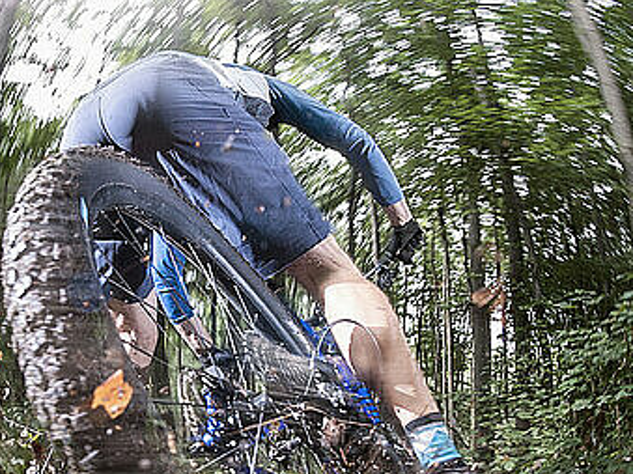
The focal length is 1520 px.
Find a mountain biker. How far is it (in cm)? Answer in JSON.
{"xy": [271, 226], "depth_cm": 271.9}
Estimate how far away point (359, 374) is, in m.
2.717
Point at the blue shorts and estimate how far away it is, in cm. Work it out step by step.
Pixel: (204, 155)
Edges: (111, 79), (314, 245)
Size in pixels = sqrt((314 - 111)^2 + (245 - 79)^2) = 262 px
Physical size: about 46.6 cm
Distance = focal length * physical size / size in pixels = 1520 * 46.6 / 262 = 270.4 cm
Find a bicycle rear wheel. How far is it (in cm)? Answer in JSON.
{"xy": [176, 377], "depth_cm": 262.1}
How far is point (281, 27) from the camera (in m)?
2.752
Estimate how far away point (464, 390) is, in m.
2.726
